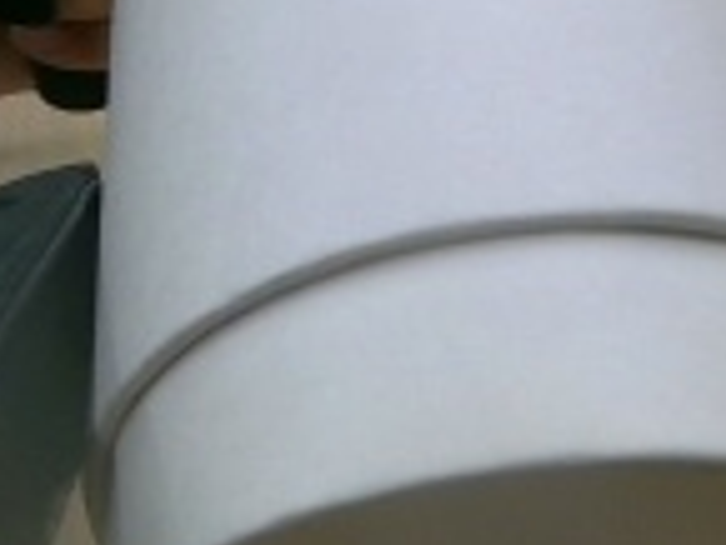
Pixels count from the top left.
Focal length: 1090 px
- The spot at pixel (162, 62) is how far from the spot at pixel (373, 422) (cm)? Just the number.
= 3
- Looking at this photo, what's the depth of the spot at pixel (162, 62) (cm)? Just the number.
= 8
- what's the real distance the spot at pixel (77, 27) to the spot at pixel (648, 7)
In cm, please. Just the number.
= 18
